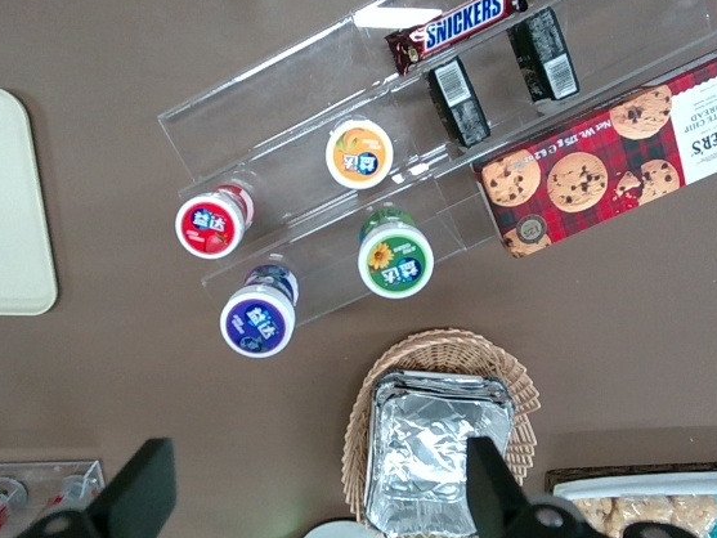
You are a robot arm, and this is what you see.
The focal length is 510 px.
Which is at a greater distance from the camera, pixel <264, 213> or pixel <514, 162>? pixel <264, 213>
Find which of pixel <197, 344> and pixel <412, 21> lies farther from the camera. pixel <197, 344>
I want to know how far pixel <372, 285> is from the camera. 39.6 cm
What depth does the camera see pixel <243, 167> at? 55.8 cm
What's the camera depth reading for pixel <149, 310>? 61.5 cm
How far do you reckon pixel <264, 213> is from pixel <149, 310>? 18.8 cm
